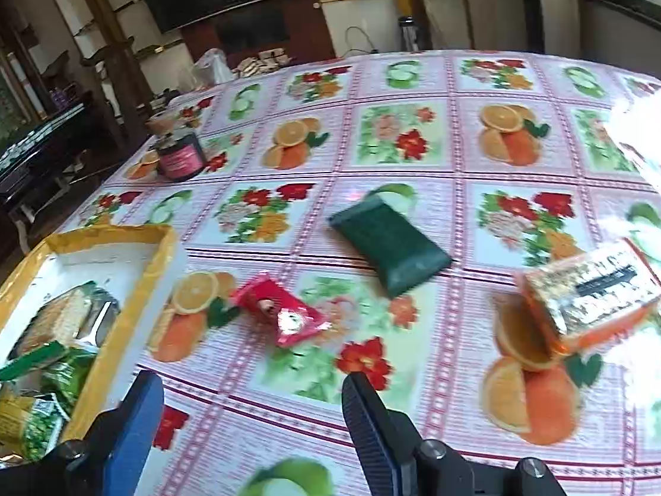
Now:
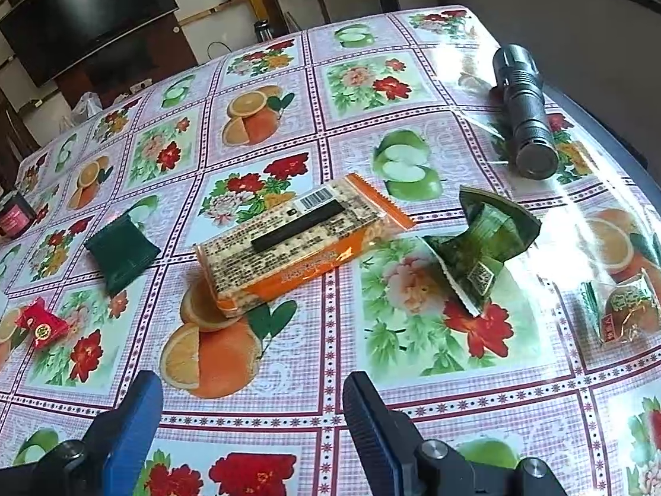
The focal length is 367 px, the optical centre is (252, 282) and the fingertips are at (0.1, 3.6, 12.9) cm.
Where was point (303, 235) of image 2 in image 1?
[614, 293]
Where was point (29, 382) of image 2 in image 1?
[261, 386]
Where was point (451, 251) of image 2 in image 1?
out of view
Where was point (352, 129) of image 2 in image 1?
[606, 185]
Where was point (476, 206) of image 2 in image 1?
out of view
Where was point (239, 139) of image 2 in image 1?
[498, 154]
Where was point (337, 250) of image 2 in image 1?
[634, 315]
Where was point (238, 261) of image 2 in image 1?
[571, 305]
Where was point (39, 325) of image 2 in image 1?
[284, 312]
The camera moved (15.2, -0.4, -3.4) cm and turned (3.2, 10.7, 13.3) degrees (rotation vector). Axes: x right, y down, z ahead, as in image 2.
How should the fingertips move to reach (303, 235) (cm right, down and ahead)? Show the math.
In image 1: (614, 293)
Lens distortion: too large to triangulate
Depth by eye ≈ 20.3 cm
Right of the camera = (x - centre x) * depth / focal length = (303 - 252) * 20.3 / 367 = 2.8 cm
Down from the camera = (y - centre y) * depth / focal length = (235 - 282) * 20.3 / 367 = -2.6 cm
From the fingertips = (right, down, depth) - fingertips = (2.8, -2.6, 20.3) - (0.1, 3.6, 12.9) = (2.7, -6.2, 7.4) cm
Would the fingertips close on that exact spot? no
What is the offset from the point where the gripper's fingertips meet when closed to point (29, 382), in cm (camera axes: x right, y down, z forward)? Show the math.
In image 1: (261, 386)
Lens distortion: too large to triangulate
Depth by eye ≈ 23.4 cm
Right of the camera ≈ -16.9 cm
Down from the camera ≈ 7.7 cm
From the fingertips = (right, down, depth) - fingertips = (-16.9, 7.7, 23.4) - (0.1, 3.6, 12.9) = (-17.0, 4.1, 10.5) cm
Would the fingertips close on that exact spot? no
